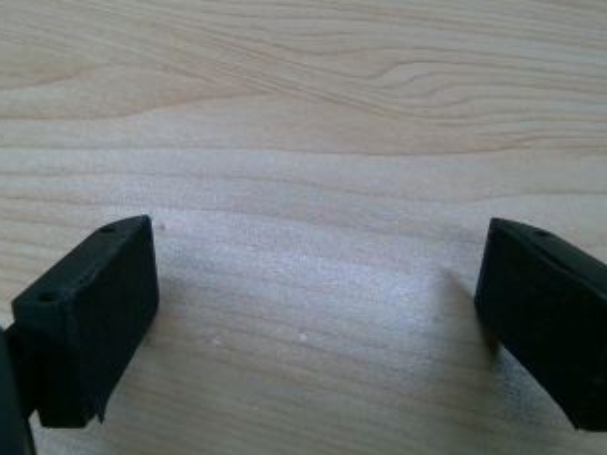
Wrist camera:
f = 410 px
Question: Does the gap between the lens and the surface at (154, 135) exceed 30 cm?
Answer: No

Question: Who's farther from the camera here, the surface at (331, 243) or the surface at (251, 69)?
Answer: The surface at (251, 69)

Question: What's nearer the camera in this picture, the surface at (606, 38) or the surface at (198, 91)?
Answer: The surface at (198, 91)

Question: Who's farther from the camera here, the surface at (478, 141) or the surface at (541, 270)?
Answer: The surface at (478, 141)

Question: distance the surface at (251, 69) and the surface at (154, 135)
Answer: About 4.0 cm

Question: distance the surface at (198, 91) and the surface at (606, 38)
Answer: About 14.6 cm

